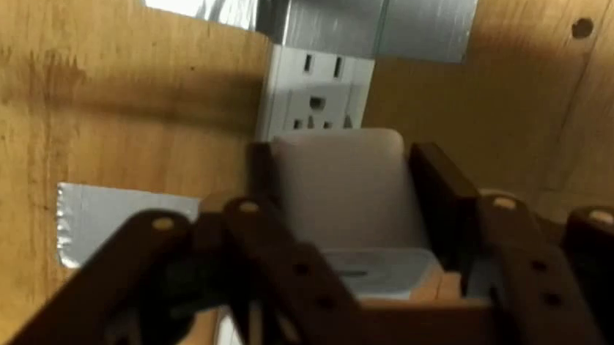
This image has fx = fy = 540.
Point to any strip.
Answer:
(319, 85)
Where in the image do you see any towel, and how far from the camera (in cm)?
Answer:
I can't find the towel in this picture.
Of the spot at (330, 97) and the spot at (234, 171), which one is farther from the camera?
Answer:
The spot at (234, 171)
